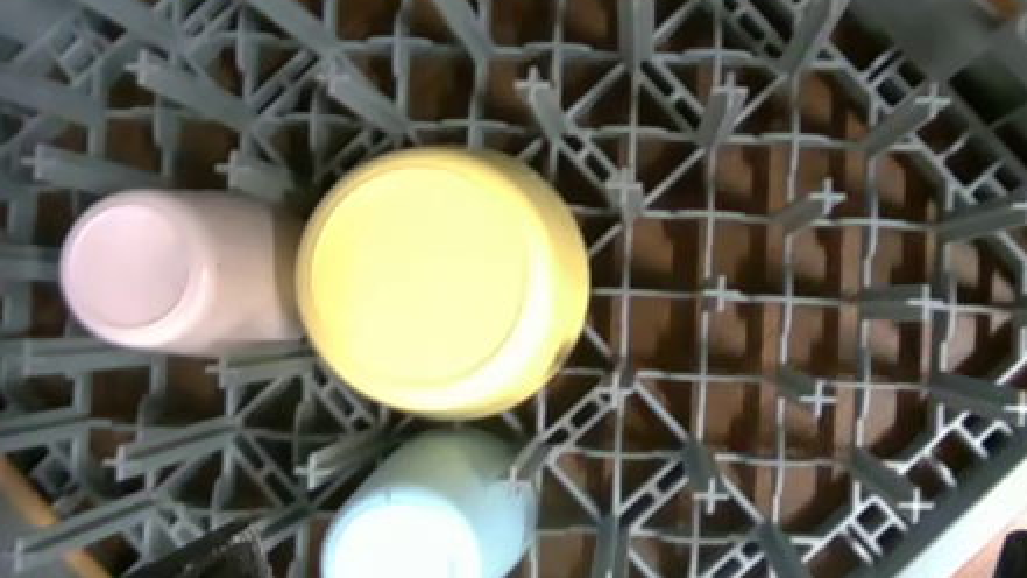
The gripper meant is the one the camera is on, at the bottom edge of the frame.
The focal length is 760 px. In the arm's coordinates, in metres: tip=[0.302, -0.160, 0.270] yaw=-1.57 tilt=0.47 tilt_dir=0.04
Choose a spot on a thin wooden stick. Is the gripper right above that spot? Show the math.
Thin wooden stick: at (26, 497)
Going straight down, the gripper lands at: (639, 386)
Gap right in the image ≈ -0.293 m
Gap up in the image ≈ -0.057 m
Image right, in the arm's axes = (cos(yaw), sin(yaw)) = (cos(-1.57), sin(-1.57)) = (0.001, -1.000)
Image up, in the arm's axes = (-sin(yaw), cos(yaw)) = (1.000, 0.001)
Move = gap right * image right + gap up * image up = -0.293 * (0.001, -1.000) + (-0.057) * (1.000, 0.001) = (-0.057, 0.293) m
New position = tip + move = (0.302, -0.160) + (-0.057, 0.293) = (0.245, 0.133) m
Length of the move = sqrt((-0.057)^2 + 0.293^2) = 0.298 m
Lined up (within 0.02 m)? 0.298 >= 0.02, so no
